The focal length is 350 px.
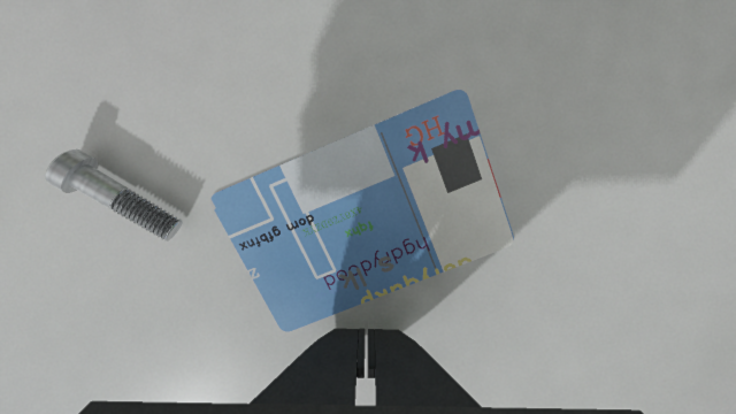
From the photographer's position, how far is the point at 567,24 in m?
0.101

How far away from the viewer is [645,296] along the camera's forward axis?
0.408 ft

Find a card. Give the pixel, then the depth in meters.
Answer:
[368,213], 0.113 meters

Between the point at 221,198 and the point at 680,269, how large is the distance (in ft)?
0.514

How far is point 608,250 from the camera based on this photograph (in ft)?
0.392

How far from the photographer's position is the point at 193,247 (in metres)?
0.116

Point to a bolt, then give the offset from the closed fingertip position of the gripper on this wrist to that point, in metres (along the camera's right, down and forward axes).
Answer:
[108,192], offset (-0.074, -0.049, -0.024)

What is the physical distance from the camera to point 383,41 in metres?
0.101

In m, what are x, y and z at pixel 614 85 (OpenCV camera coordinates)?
(0.074, -0.036, 0.106)

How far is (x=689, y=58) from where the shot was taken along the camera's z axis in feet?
0.342

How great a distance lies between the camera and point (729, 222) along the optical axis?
0.118 meters

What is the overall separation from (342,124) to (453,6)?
46 mm

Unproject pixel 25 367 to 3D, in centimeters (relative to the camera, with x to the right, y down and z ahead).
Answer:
(-12.2, 5.7, 12.6)

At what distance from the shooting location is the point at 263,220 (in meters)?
0.113
